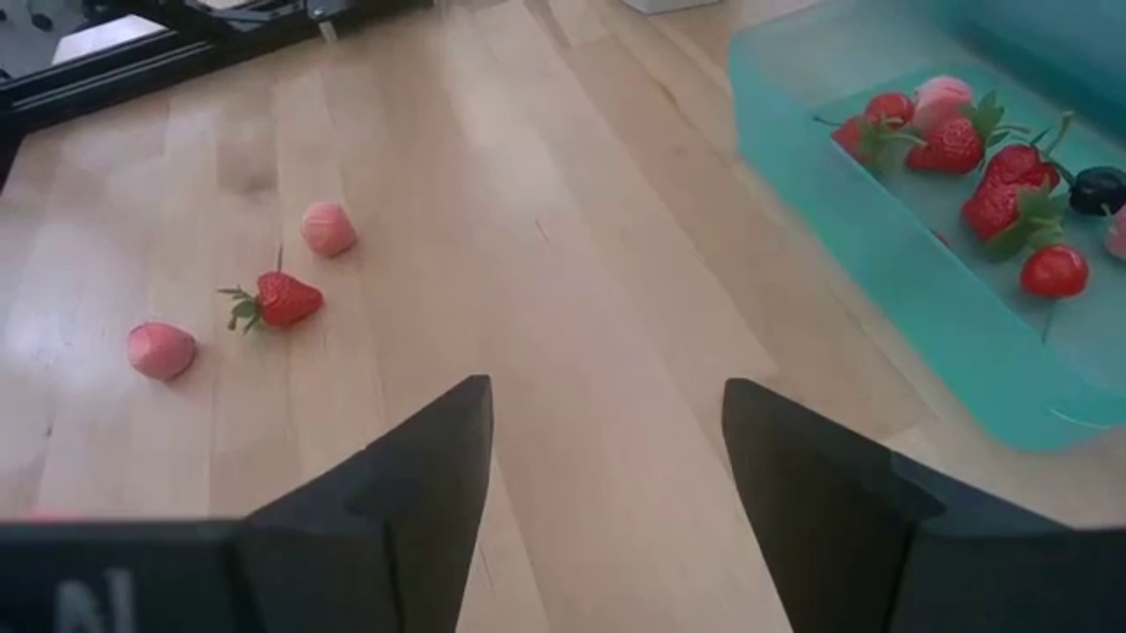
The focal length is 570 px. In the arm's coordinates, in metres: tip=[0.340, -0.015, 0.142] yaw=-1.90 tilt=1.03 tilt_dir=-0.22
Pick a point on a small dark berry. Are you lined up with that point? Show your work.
Small dark berry: at (1098, 187)
Spot straight below the gripper: (659, 590)
Offset right in the picture: about 0.234 m
Offset up in the picture: about 0.171 m
Picture right, in the arm's axes = (cos(yaw), sin(yaw)) = (cos(-1.90), sin(-1.90)) = (-0.323, -0.946)
Picture up, in the arm's axes = (-sin(yaw), cos(yaw)) = (0.946, -0.323)
Move = offset right * picture right + offset up * picture up = 0.234 * (-0.323, -0.946) + 0.171 * (0.946, -0.323) = (0.086, -0.277) m
Goal = tip + move = (0.340, -0.015) + (0.086, -0.277) = (0.426, -0.292) m
Distance to move = sqrt(0.086^2 + (-0.277)^2) = 0.290 m
Lined up (within 0.02 m)? 0.290 >= 0.02, so no
